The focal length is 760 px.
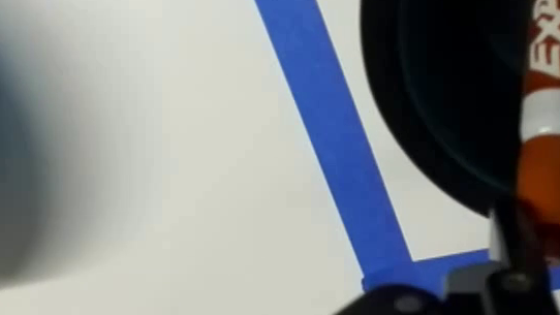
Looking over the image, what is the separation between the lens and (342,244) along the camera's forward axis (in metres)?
0.319

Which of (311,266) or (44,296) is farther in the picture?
(44,296)

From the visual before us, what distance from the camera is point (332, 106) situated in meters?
0.294

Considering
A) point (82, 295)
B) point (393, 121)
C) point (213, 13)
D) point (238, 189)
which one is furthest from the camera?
point (82, 295)

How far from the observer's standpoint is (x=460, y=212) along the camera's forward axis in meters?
0.292

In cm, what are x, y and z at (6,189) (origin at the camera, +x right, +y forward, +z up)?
(-12.3, 37.6, -1.5)

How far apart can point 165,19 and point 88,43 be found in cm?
3.9

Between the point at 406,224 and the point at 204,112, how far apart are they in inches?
3.70

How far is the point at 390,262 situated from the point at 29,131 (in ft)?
0.552

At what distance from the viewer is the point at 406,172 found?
294mm

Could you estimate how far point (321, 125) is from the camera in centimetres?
29.9

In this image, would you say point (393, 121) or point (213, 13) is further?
point (213, 13)

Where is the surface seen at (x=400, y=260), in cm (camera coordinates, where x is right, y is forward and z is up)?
(5.0, 31.2, -4.3)

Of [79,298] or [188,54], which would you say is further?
[79,298]

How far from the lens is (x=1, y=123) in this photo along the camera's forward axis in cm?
36.0

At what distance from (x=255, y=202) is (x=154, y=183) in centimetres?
4.7

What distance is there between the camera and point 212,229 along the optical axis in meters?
0.342

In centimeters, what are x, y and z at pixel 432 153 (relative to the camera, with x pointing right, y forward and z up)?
(3.7, 18.2, 0.1)

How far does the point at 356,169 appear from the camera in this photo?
0.990 feet

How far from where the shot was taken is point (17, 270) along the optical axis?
39.7 centimetres

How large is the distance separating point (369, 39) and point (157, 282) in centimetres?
22.2

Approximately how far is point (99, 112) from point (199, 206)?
0.187 ft

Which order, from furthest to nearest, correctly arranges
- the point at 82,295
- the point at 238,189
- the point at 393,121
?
the point at 82,295 → the point at 238,189 → the point at 393,121
